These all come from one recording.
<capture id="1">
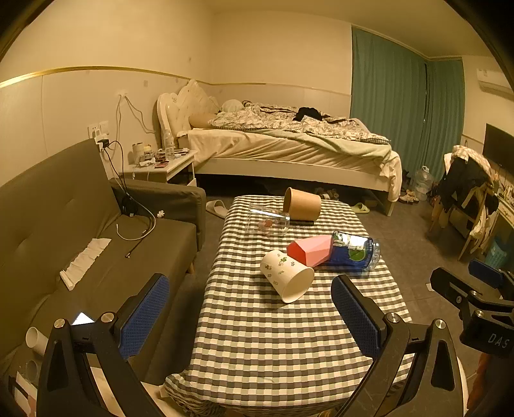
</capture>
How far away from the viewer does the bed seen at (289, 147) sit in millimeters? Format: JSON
{"estimate_mm": 1421}
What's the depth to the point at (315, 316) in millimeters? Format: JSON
{"estimate_mm": 293}
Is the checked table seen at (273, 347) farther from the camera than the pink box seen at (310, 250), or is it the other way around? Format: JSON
{"estimate": "pink box"}
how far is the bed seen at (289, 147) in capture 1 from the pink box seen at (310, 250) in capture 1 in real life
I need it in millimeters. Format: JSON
{"estimate_mm": 1244}
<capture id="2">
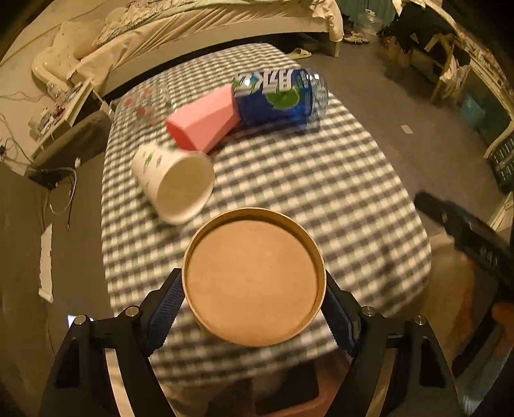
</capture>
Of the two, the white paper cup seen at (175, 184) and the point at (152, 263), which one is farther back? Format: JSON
{"estimate": "point at (152, 263)"}
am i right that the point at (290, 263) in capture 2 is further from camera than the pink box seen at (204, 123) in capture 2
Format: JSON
{"estimate": false}
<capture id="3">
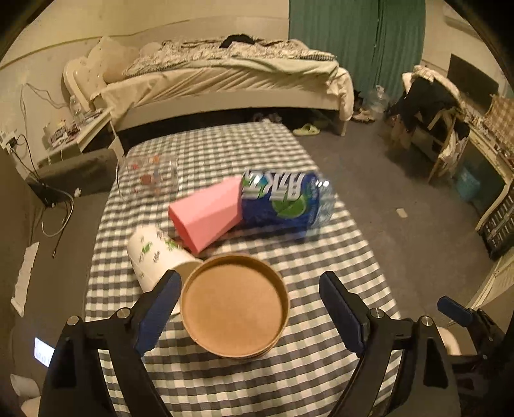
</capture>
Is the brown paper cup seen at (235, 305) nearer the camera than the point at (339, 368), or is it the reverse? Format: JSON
{"estimate": "brown paper cup seen at (235, 305)"}
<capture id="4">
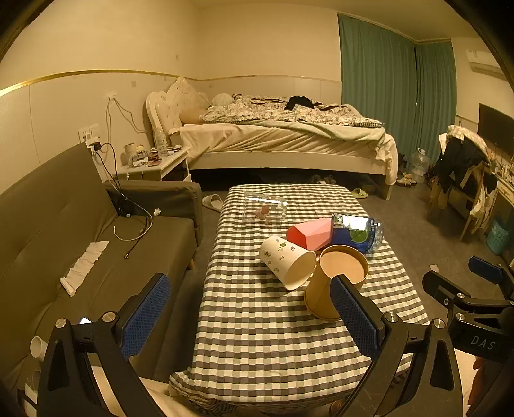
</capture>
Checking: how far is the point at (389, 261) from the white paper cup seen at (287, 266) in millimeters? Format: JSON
{"estimate_mm": 247}
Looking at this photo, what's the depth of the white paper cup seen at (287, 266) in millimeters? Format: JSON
{"estimate_mm": 280}
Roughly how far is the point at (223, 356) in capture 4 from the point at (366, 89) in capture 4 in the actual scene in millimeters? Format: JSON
{"estimate_mm": 3508}
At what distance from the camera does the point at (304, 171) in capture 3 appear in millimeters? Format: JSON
{"estimate_mm": 336}
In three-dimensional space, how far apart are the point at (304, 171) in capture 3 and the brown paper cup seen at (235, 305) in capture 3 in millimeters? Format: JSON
{"estimate_mm": 277}
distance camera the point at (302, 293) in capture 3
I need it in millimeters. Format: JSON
{"estimate_mm": 206}
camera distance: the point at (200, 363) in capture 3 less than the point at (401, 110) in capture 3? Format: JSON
{"estimate": true}
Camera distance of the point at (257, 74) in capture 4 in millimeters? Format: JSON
{"estimate_mm": 2264}
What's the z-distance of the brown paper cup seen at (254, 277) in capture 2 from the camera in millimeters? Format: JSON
{"estimate_mm": 95}
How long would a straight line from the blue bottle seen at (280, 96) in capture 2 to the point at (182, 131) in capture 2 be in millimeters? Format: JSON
{"estimate_mm": 114}
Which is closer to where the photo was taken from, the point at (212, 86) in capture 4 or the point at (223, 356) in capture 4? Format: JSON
{"estimate": "point at (223, 356) in capture 4"}
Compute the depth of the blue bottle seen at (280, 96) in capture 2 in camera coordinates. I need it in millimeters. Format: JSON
{"estimate_mm": 189}
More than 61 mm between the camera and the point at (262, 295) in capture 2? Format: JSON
{"estimate": true}
